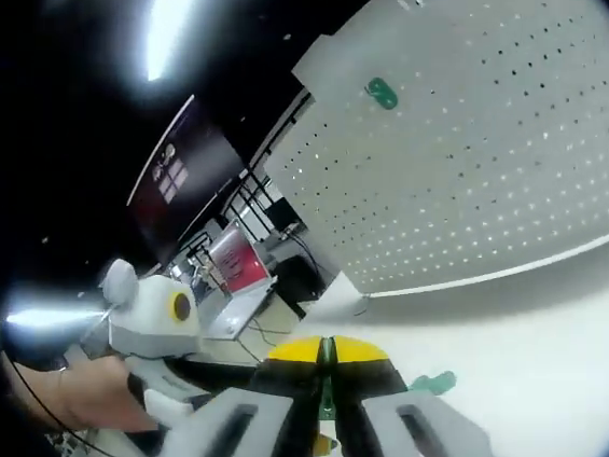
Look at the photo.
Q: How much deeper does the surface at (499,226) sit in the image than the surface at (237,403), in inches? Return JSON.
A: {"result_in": 6.8}
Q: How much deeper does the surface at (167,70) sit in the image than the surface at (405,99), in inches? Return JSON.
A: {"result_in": 50.6}
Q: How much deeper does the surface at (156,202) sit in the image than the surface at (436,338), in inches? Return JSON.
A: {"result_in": 19.0}
